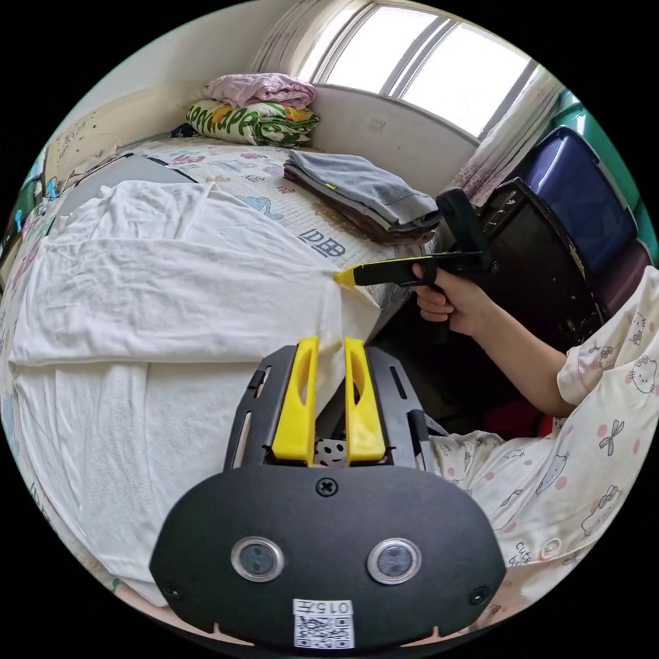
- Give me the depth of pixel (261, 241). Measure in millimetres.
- Its depth is about 283 mm.
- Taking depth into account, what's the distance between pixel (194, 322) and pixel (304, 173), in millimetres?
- The distance is about 566 mm.
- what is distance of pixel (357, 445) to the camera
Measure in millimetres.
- 63 mm, roughly.
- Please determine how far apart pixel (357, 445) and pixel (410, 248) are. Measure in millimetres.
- It's about 635 mm.
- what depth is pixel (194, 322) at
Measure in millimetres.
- The depth is 186 mm.
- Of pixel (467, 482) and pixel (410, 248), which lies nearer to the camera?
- The closer one is pixel (467, 482).
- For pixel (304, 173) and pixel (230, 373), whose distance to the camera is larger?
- That's pixel (304, 173).
